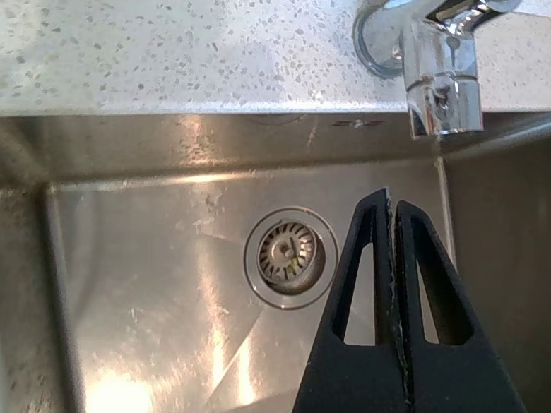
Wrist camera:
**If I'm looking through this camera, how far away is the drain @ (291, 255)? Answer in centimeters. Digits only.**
51.7

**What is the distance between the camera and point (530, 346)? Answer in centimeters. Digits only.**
48.7

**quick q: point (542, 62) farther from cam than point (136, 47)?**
Yes.

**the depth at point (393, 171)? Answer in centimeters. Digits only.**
58.0

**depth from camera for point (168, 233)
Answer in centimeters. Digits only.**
46.6

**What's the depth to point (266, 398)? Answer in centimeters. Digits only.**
48.9

